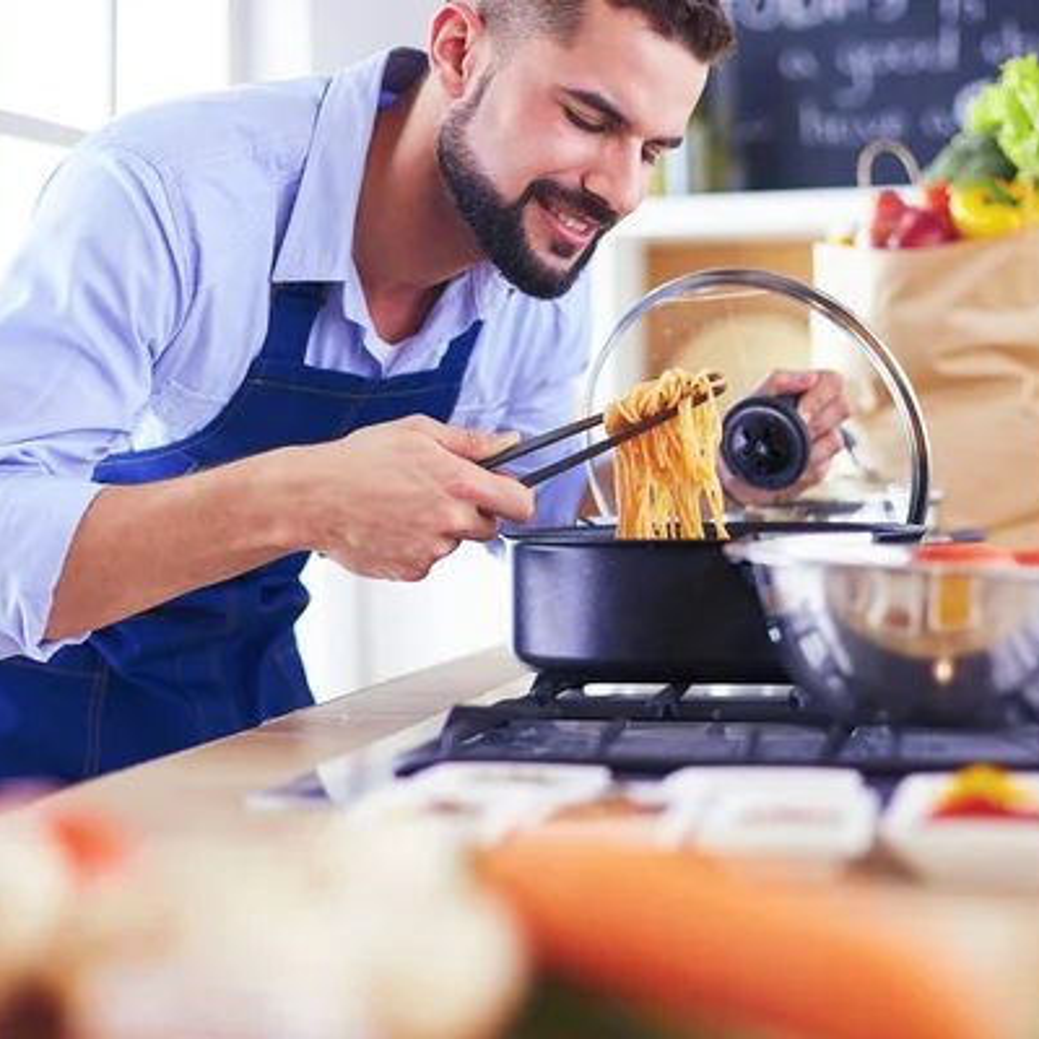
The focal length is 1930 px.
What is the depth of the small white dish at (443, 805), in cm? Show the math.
Edge pixels: (349, 807), (551, 814)
True size: about 8.9 cm
Size in pixels = sqrt((551 - 349)^2 + (814 - 807)^2) = 202 px
Depth = focal length * true size / size in pixels = 1930 * 8.9 / 202 = 85.0 cm
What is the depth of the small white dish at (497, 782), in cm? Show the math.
Edge pixels: (410, 779), (608, 786)
True size: about 9.4 cm
Size in pixels = sqrt((608 - 410)^2 + (786 - 779)^2) = 198 px
Depth = focal length * true size / size in pixels = 1930 * 9.4 / 198 = 91.6 cm
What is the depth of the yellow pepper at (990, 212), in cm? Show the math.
Edge pixels: (950, 213), (1021, 213)
True size: about 9.0 cm
Size in pixels = 1021 - 950 = 71 px
Depth = focal length * true size / size in pixels = 1930 * 9.0 / 71 = 244.6 cm
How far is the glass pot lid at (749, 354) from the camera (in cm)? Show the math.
Edge pixels: (616, 323), (931, 510)
True size: about 33.6 cm
Size in pixels = sqrt((931 - 616)^2 + (510 - 323)^2) = 366 px
Depth = focal length * true size / size in pixels = 1930 * 33.6 / 366 = 177.2 cm
